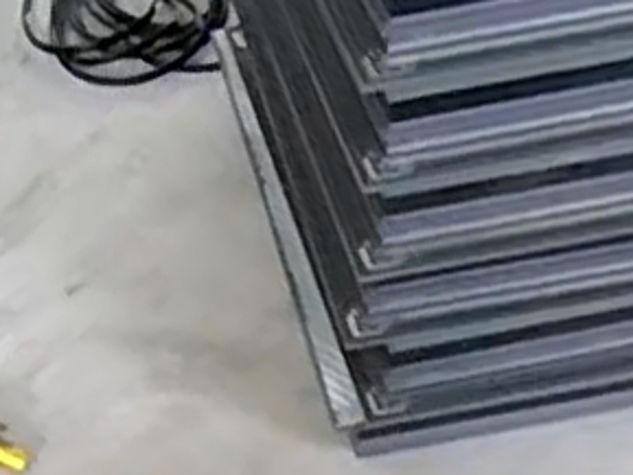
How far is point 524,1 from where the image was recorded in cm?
83.9

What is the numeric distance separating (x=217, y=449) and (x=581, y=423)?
0.988 ft

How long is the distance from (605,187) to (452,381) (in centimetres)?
19.7

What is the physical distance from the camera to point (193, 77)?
147.2 cm

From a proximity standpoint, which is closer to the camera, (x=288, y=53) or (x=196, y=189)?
(x=288, y=53)

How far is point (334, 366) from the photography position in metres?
1.149

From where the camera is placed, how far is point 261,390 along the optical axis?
1171 millimetres

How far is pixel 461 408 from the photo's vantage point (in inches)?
42.75

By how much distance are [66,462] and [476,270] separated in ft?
1.238

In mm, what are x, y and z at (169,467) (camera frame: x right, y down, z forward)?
(-120, 186, 1120)

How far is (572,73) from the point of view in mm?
887

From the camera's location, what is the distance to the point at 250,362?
1189 mm

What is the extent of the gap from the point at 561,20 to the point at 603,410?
40.6 cm

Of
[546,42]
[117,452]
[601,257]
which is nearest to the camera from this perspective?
[546,42]

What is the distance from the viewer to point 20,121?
1.448m

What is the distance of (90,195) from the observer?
135.1cm

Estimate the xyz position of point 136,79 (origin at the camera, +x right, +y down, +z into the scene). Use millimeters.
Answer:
(-198, -174, 1496)

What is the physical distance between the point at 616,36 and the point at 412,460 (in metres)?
0.424

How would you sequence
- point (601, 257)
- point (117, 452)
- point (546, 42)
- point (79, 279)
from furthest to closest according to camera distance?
1. point (79, 279)
2. point (117, 452)
3. point (601, 257)
4. point (546, 42)

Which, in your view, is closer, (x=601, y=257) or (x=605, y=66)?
(x=605, y=66)

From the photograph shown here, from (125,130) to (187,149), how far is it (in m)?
0.089

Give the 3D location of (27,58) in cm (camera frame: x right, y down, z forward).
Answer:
(-33.4, -20.7, 155.0)
